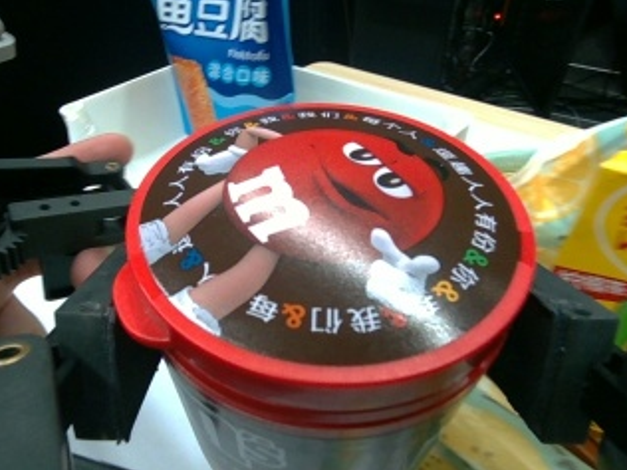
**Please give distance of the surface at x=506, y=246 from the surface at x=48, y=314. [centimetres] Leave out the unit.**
31.0

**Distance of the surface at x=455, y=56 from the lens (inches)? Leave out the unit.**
69.3

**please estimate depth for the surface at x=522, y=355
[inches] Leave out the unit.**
3.2

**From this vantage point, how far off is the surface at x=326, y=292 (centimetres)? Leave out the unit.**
6.4

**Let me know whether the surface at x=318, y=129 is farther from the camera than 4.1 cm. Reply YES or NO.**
YES.

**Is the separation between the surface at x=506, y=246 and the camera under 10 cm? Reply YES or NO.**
YES.

